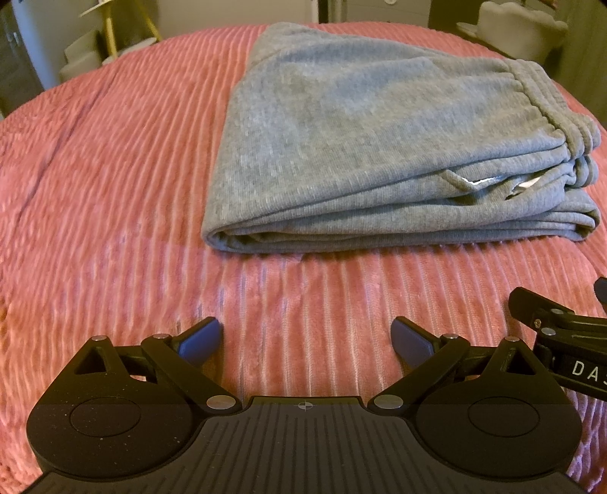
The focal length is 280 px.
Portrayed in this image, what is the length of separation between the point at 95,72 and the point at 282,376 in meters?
0.675

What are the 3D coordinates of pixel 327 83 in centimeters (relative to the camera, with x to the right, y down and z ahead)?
(1.9, -12.3, 18.0)

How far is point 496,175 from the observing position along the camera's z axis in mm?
134

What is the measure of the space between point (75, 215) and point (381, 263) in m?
0.272

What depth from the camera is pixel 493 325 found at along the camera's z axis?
0.468ft

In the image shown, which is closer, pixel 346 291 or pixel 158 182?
pixel 346 291

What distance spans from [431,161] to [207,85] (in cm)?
28.6

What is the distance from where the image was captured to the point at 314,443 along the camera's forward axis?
1.97 inches

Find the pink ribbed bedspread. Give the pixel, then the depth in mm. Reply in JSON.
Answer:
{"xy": [114, 190], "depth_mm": 212}

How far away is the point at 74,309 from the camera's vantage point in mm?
157

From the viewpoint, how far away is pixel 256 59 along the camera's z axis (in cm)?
20.9

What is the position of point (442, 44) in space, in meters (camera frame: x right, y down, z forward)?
(0.262, -0.384, 0.370)

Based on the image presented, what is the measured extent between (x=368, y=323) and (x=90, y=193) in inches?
10.71

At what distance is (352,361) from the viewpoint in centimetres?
14.1

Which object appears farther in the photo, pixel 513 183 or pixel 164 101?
pixel 164 101

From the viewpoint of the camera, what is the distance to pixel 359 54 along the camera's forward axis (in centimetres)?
20.5

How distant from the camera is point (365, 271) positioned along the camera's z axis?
6.65 inches

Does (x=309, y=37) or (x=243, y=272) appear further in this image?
(x=309, y=37)
